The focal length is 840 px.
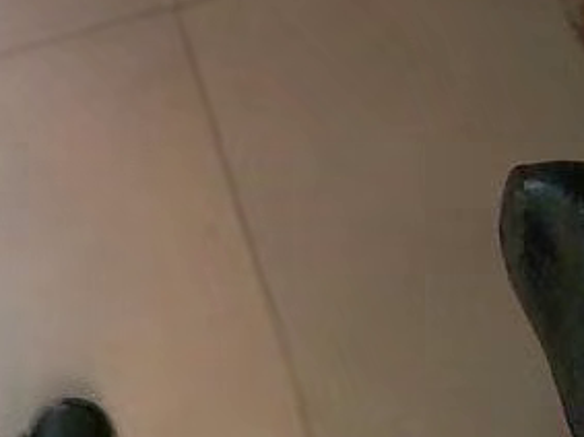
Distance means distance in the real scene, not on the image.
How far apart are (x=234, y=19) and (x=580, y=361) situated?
638 millimetres

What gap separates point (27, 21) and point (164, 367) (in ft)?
1.00

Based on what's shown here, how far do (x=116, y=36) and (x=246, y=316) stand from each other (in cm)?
25.3

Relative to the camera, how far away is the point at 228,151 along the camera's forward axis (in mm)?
690

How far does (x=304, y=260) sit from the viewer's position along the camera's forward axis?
2.280 ft

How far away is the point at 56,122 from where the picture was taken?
66.7 centimetres

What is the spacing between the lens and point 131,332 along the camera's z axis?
666mm

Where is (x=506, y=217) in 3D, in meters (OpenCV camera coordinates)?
(0.026, -0.001, 0.109)

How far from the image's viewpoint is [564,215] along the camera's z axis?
94mm

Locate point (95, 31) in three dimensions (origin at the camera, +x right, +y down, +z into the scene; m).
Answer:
(-0.164, -0.156, 0.677)

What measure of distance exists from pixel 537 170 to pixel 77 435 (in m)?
0.58

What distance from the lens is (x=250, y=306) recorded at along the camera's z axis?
2.247ft

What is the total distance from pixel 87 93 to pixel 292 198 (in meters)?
0.19

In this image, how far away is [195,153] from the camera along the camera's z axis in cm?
68.5

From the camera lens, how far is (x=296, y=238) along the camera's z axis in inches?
27.36

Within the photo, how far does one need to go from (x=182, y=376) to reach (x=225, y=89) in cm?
23.2

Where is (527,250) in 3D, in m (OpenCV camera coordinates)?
(0.026, 0.003, 0.102)

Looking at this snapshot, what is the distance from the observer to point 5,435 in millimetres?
641
